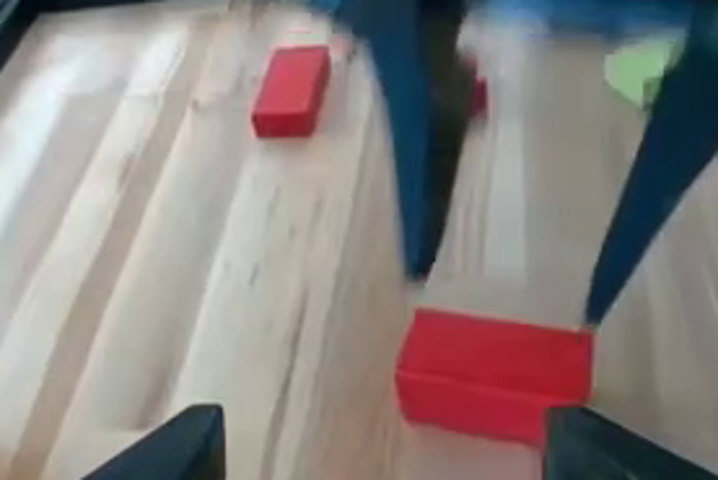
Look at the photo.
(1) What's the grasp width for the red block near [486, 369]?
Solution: Best guess: 4cm.
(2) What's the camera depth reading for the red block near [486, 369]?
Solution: It's 27cm away.
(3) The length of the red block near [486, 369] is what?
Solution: Best guess, 6cm.
